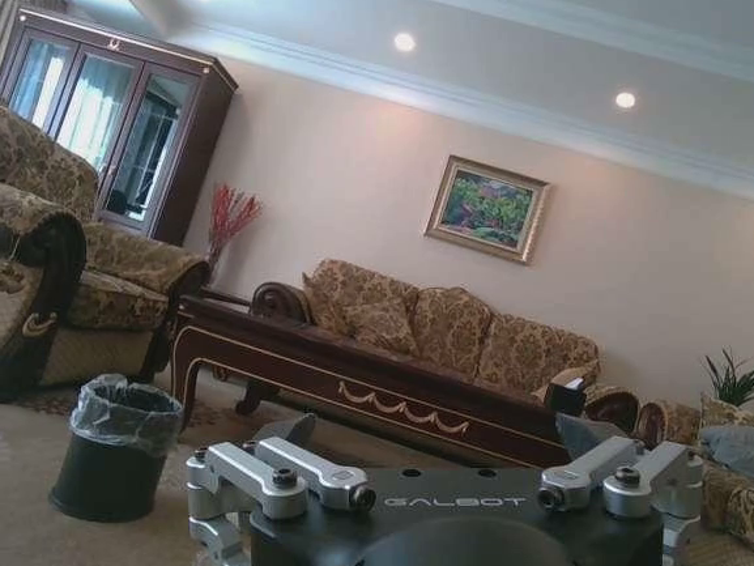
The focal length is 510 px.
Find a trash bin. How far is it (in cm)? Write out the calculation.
Location: (123, 424)
Opposite edges: (90, 519), (139, 385)
Span in the image = √((139 - 90)² + (519 - 385)²) = 143 px
Actual span ≈ 33.6 cm
Depth = focal length · actual span / span in the image = 510 · 33.6 / 143 = 119.8 cm
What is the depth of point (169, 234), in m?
3.694
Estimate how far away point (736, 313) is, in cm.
363.4
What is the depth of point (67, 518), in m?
1.107
